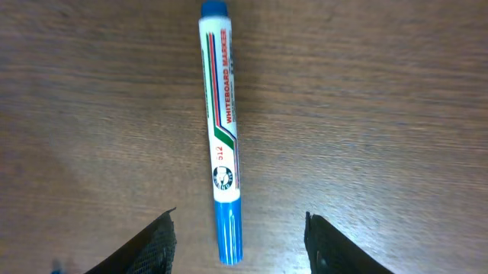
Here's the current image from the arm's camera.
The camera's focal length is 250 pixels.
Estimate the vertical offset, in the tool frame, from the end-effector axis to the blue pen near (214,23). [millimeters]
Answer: up by 71
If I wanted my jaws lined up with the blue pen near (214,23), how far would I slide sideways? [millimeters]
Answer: left by 13
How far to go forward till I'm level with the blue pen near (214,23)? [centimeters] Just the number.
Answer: 5.6
